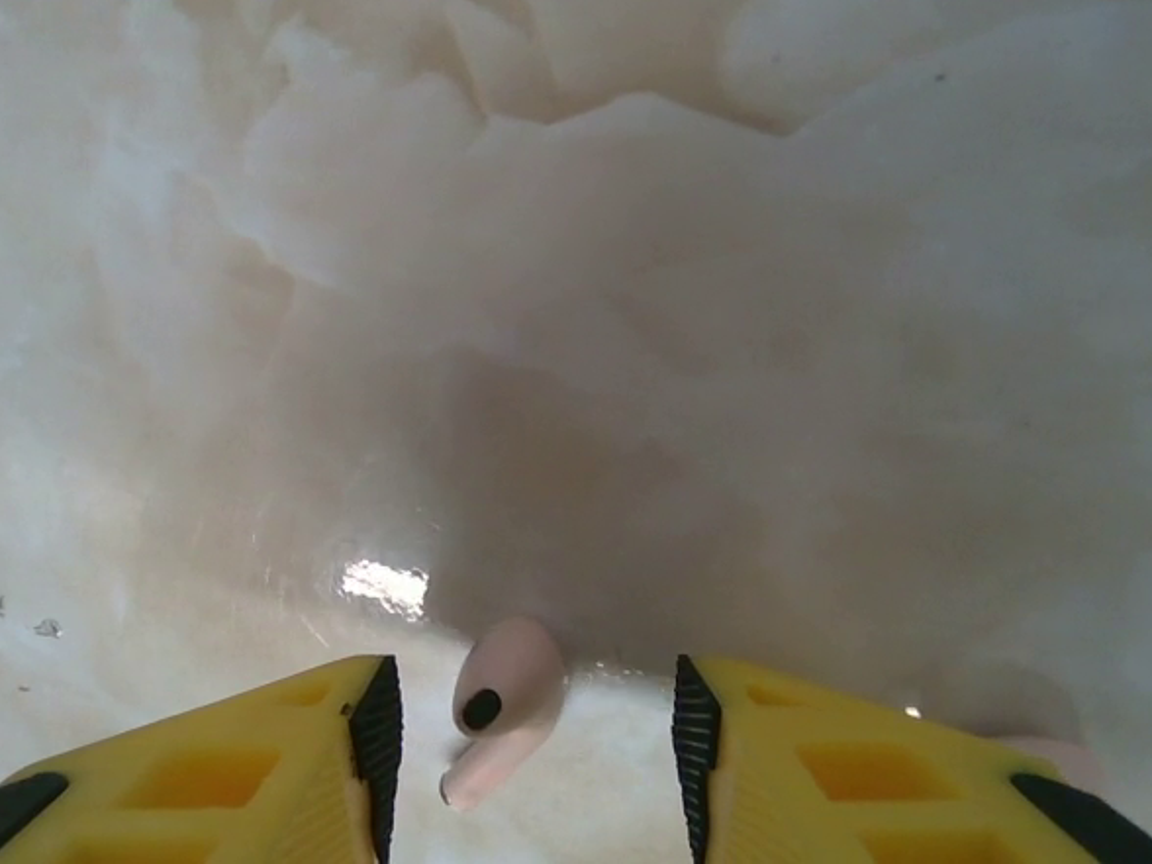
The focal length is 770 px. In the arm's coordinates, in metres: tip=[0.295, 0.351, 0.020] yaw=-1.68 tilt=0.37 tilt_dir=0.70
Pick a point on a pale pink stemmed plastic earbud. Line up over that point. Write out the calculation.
Pale pink stemmed plastic earbud: at (500, 704)
Going straight down, the gripper lands at: (539, 691)
Error right in the picture ≈ -0.003 m
Error up in the picture ≈ 0.000 m
Picture right, in the arm's axes = (cos(yaw), sin(yaw)) = (cos(-1.68), sin(-1.68)) = (-0.109, -0.994)
Picture up, in the arm's axes = (-sin(yaw), cos(yaw)) = (0.994, -0.109)
Move = error right × picture right + error up × picture up = -0.003 × (-0.109, -0.994) + 0.000 × (0.994, -0.109) = (0.000, 0.003) m
Target = tip + move = (0.295, 0.351) + (0.000, 0.003) = (0.295, 0.354) m
Length of the move = √(0.000² + 0.003²) = 0.003 m
Lined up before moving (within 0.02 m)? 0.003 < 0.02, so yes
